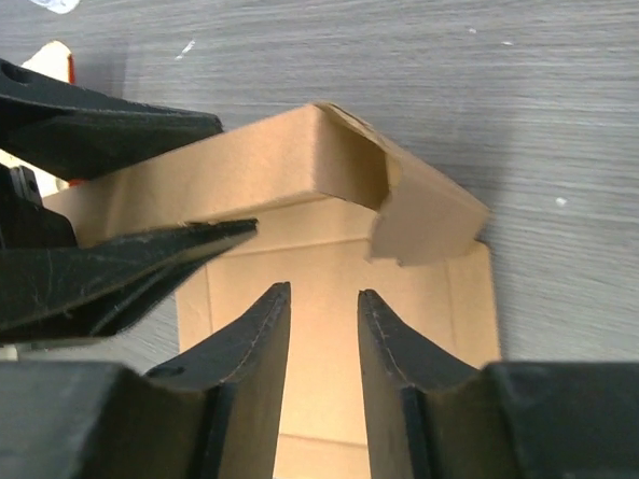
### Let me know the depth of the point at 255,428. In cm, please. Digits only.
7.9

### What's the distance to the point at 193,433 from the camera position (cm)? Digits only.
5.2

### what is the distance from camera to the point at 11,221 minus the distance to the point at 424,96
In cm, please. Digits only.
-9.6

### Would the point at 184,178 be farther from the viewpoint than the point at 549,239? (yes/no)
no

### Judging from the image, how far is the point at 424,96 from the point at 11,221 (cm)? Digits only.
21.2

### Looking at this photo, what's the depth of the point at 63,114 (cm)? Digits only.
15.2

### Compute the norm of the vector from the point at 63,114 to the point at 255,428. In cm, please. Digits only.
13.5

